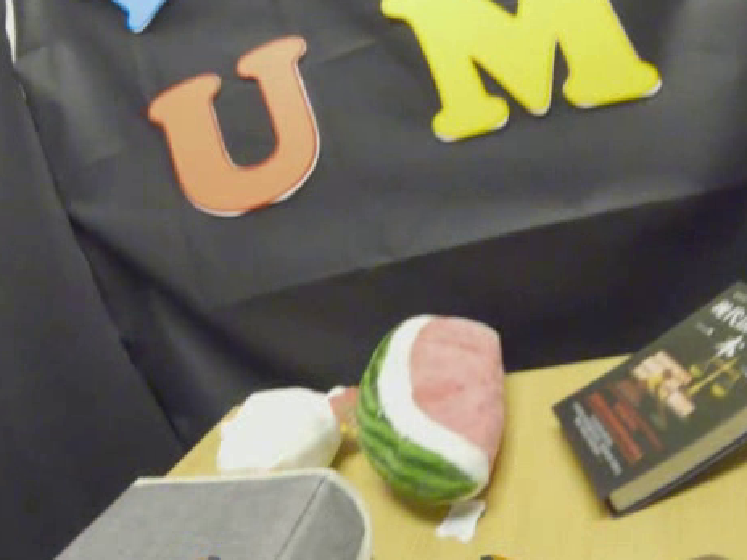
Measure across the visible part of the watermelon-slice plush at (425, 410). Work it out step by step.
Real span ≈ 14.3 cm
Edge pixels: (354, 410), (503, 410)
Span in the image = 503 - 354 = 149 px
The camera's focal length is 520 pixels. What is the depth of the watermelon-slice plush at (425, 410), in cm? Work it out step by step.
Distance from the camera = focal length * real span / span in the image = 520 * 14.3 / 149 = 49.9 cm
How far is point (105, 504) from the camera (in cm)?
93.5
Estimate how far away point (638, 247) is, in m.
0.671
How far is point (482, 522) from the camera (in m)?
0.455
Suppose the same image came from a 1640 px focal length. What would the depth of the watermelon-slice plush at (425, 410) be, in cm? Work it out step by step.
Distance from the camera = focal length * real span / span in the image = 1640 * 14.3 / 149 = 157.4 cm
